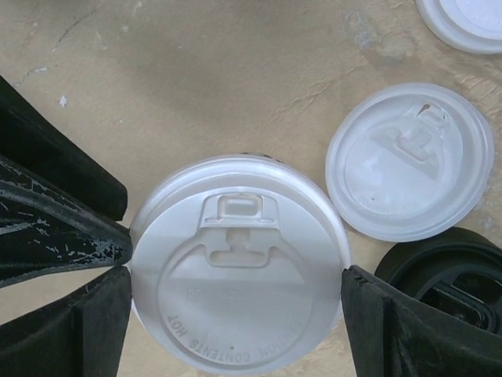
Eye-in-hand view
[request] If the arm jogs its gripper a bit to the right in the camera image, does that move it away from or toward the black lid seen at (451, 270)?
[reply] toward
[request] After rotating the image 180 degrees, would the white lid seen at (409, 156) be shown higher than the black lid seen at (451, 270)?
[reply] no
